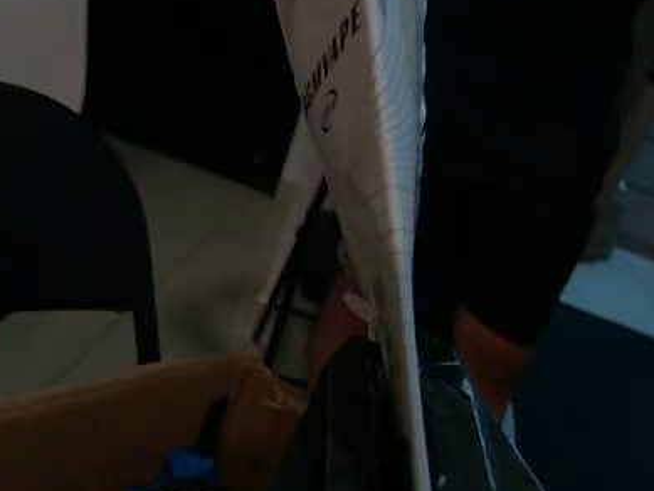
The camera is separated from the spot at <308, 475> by seven centimetres.
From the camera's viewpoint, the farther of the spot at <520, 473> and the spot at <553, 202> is the spot at <553, 202>.
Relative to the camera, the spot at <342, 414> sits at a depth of eight centimetres.
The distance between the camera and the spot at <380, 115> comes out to eight centimetres.
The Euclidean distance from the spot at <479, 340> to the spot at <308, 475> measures ninety-four centimetres.
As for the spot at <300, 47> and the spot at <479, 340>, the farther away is the spot at <479, 340>.
